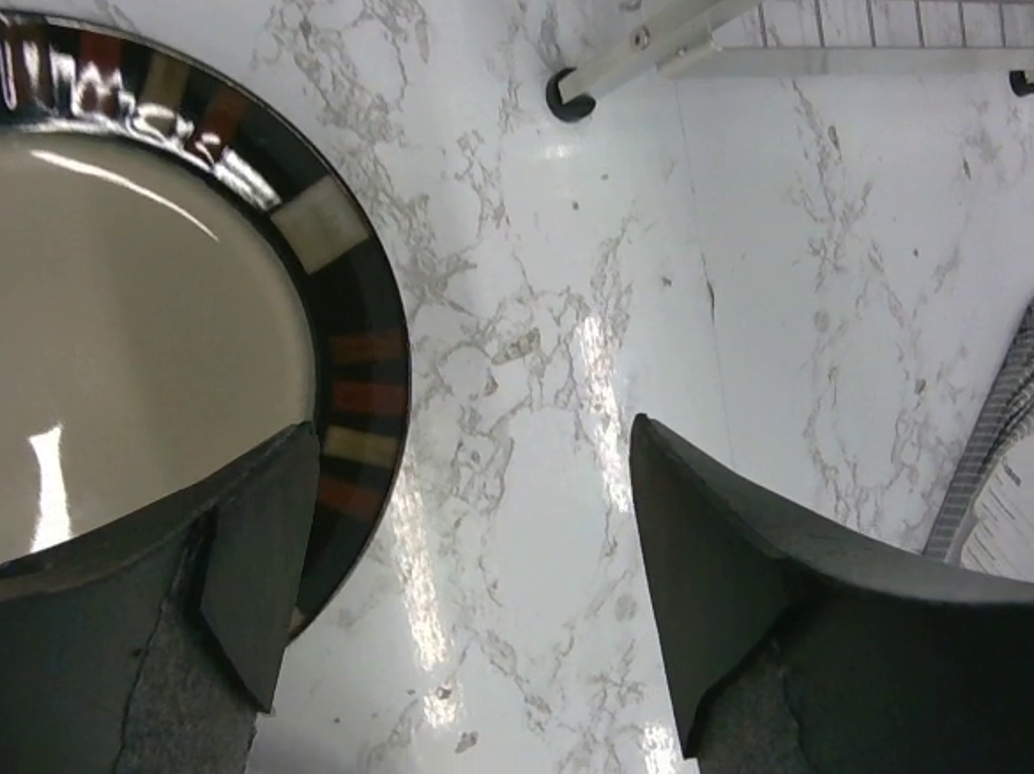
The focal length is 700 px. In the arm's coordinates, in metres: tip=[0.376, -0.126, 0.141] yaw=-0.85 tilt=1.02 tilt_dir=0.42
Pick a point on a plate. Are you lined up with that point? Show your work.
Plate: pixel (147, 283)
Where the gripper would land if lowered vertically: (345, 425)
Error right in the image ~ -0.066 m
Error up in the image ~ 0.049 m
Image right, in the arm's axes = (cos(yaw), sin(yaw)) = (cos(-0.85), sin(-0.85)) = (0.660, -0.751)
Image up, in the arm's axes = (-sin(yaw), cos(yaw)) = (0.751, 0.660)
Move = error right * image right + error up * image up = -0.066 * (0.660, -0.751) + 0.049 * (0.751, 0.660) = (-0.007, 0.082) m
Target = tip + move = (0.376, -0.126) + (-0.007, 0.082) = (0.369, -0.044) m
Distance to move = sqrt((-0.007)**2 + 0.082**2) = 0.082 m
Lined up (within 0.02 m)? 0.082 >= 0.02, so no
